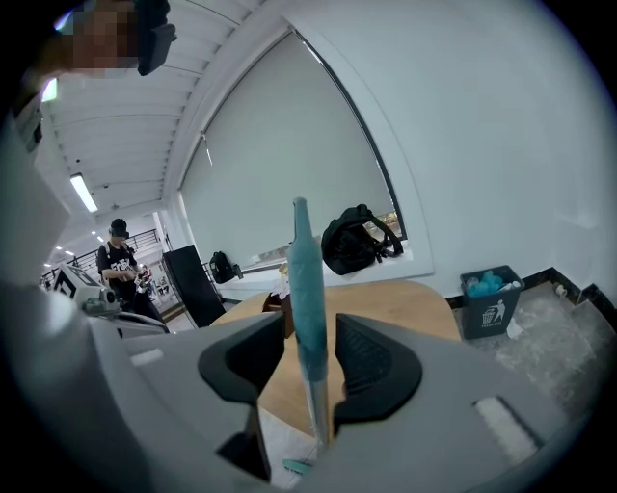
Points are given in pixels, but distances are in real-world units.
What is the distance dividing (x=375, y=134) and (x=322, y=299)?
0.794 meters

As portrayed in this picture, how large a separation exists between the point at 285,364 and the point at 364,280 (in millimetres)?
656

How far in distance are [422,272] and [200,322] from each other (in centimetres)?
208.8

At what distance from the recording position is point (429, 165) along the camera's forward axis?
496 mm

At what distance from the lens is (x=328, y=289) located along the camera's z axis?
0.619 meters

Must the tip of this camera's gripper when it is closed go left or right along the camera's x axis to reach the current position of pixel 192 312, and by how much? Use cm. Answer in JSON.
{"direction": "left", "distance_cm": 130.9}

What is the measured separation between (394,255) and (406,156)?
52.9 cm

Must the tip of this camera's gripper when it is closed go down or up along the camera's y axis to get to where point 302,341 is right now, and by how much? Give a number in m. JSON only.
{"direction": "down", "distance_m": 0.019}

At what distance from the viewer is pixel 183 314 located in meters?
2.360

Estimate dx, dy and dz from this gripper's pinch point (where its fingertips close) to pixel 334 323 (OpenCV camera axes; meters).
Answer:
(0.075, 0.180, 0.295)

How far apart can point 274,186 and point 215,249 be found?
5.719ft

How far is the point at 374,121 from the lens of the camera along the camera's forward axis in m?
0.544

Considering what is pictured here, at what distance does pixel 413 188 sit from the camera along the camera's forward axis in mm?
567

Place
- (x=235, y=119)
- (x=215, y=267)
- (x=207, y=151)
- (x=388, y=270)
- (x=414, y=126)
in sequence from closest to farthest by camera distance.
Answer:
(x=414, y=126) → (x=388, y=270) → (x=235, y=119) → (x=207, y=151) → (x=215, y=267)

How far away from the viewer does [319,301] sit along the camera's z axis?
96mm

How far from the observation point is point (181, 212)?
2575 millimetres

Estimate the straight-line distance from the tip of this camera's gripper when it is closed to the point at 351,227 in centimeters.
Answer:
70.1

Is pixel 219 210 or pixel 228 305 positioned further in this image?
pixel 228 305

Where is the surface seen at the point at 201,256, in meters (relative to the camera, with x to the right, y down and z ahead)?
(-2.397, 0.254, 2.738)

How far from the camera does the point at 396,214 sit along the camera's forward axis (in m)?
0.845

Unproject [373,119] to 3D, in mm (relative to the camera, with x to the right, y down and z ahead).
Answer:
(300, -603, 542)

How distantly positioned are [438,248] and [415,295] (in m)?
0.404

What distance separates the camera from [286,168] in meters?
1.098

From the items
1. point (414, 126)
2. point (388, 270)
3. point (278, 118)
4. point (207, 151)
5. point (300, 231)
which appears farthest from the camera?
point (207, 151)

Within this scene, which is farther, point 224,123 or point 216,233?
point 216,233

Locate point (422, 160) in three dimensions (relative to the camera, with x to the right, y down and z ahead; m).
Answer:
(0.499, -0.379, 0.504)
